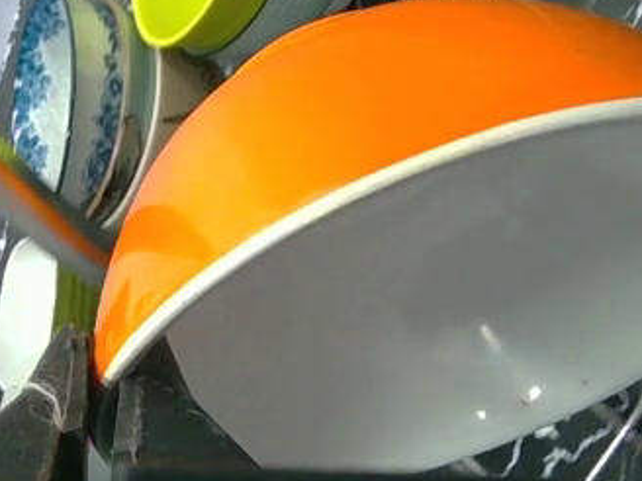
At what distance from the camera does point (108, 167) appear? Measure in centimetres.
=> 37.0
For my depth test, please say which of point (120, 110) and point (94, 421) is the farther object.
=> point (120, 110)
How far is point (120, 110) to point (380, 388)? Measure in centimetres.
=> 22.1
